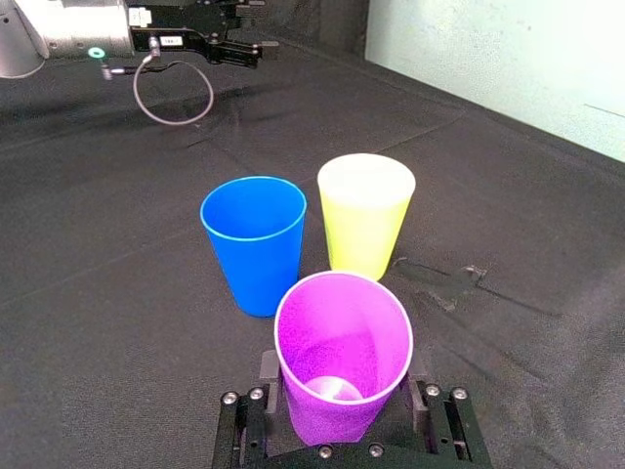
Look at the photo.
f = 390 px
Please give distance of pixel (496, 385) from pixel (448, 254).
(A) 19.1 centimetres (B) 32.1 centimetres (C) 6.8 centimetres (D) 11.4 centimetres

D

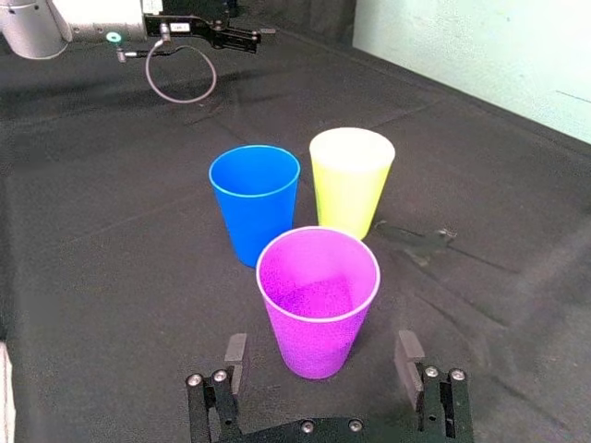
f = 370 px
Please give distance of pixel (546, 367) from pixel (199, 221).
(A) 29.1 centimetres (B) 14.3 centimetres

A

